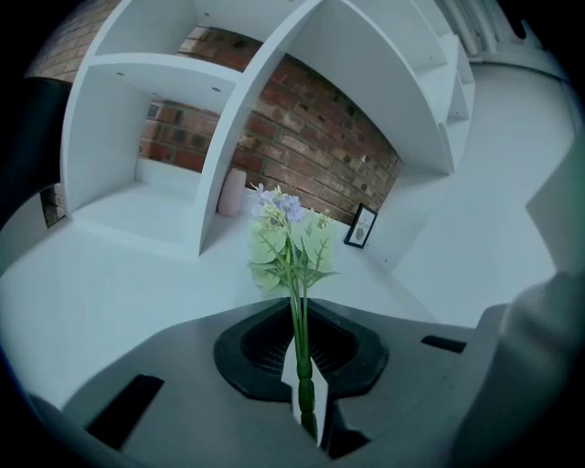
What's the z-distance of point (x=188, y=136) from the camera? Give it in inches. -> 12.0
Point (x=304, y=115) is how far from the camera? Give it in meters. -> 0.389
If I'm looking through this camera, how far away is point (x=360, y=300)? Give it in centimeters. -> 28.0
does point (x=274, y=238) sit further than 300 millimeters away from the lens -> nope
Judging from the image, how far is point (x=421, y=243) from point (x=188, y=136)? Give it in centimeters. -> 91.2
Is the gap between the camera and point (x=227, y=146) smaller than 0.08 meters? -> nope
